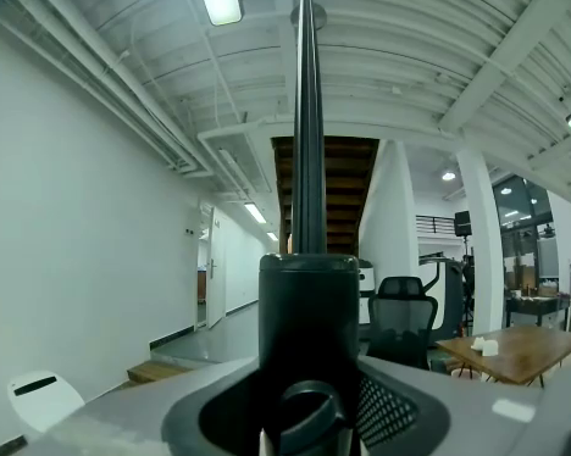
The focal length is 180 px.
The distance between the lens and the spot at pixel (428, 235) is 511 centimeters.
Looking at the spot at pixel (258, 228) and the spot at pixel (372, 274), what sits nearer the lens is the spot at pixel (372, 274).
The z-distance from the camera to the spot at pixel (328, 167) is 222 centimeters.
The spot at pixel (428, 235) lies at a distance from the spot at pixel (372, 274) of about 473 centimeters.
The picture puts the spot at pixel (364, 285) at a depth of 203 centimeters.
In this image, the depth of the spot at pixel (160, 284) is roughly 184 centimeters.
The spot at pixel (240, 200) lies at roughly 344 centimeters from the camera.
